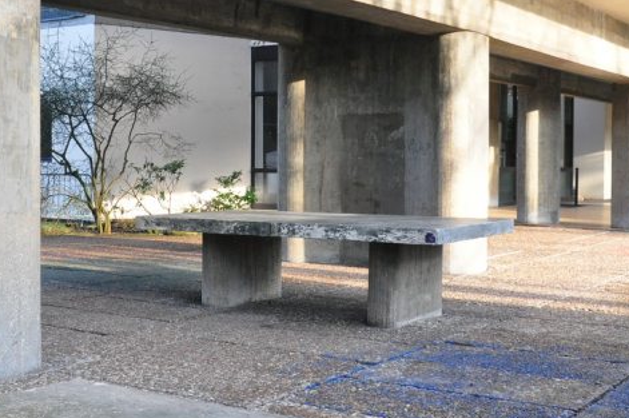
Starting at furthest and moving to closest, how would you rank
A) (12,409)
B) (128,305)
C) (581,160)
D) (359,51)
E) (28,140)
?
(581,160)
(359,51)
(128,305)
(28,140)
(12,409)

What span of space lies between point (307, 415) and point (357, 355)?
5.73 feet

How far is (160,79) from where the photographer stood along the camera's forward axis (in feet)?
63.6

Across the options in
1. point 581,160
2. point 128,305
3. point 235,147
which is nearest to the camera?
point 128,305

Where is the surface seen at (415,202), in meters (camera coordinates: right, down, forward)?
(1.22, -0.09, 12.29)

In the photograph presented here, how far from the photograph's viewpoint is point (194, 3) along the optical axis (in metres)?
11.3

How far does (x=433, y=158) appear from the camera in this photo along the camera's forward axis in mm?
12110

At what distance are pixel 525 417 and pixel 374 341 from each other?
7.47ft

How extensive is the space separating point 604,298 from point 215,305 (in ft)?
12.9

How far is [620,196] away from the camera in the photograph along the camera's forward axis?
20735 millimetres

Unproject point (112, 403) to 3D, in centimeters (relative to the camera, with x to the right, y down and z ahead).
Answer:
(-81, 79, 392)

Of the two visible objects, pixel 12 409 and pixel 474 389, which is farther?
pixel 474 389

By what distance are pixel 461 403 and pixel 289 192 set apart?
818 centimetres

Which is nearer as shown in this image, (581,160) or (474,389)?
(474,389)

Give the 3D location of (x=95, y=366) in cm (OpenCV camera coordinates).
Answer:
(-144, 104, 638)

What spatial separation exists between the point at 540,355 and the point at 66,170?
1380cm

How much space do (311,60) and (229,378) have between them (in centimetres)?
770

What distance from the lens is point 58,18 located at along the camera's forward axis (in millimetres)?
19465

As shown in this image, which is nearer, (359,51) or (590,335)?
(590,335)

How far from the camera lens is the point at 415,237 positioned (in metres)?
7.52

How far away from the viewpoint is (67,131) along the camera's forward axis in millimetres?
18825

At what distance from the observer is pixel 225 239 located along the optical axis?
9.18 metres

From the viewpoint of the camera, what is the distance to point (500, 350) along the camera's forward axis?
7325 mm
